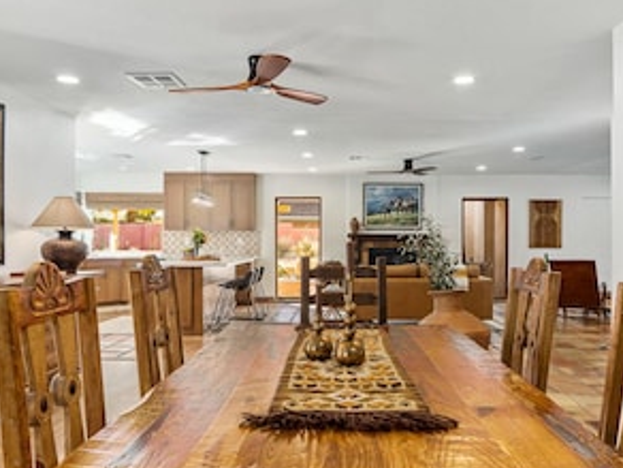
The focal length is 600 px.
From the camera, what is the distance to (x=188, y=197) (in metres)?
10.8

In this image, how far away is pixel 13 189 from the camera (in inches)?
195

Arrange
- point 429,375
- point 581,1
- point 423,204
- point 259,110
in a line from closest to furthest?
point 429,375 < point 581,1 < point 259,110 < point 423,204

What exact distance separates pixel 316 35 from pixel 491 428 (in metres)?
2.81

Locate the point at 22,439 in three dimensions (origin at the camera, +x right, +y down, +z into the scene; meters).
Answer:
(-0.56, 0.40, 1.18)

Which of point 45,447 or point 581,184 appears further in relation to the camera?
point 581,184

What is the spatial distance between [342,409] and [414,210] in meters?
9.59

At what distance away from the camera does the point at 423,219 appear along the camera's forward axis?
35.1 feet

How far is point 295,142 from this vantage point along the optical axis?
7331 millimetres

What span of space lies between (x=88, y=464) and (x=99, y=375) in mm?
626

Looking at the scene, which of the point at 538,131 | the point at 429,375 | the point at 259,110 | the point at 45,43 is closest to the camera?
the point at 429,375

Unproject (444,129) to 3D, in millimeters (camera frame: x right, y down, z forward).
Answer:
(1462, -1123, 6517)

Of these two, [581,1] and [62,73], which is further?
[62,73]

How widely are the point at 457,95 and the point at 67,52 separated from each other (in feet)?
9.73

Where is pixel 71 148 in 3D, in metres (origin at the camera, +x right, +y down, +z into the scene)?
(-2.27, -0.80, 5.88)

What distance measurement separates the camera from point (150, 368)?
2.08 metres

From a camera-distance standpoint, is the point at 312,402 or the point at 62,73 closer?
the point at 312,402

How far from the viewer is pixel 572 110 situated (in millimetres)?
5488

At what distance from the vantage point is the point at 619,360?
1497 mm

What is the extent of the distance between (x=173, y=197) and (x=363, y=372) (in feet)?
30.9

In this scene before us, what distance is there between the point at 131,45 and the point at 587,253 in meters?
9.59

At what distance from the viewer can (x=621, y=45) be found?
329 centimetres

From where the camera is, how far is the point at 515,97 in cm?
507
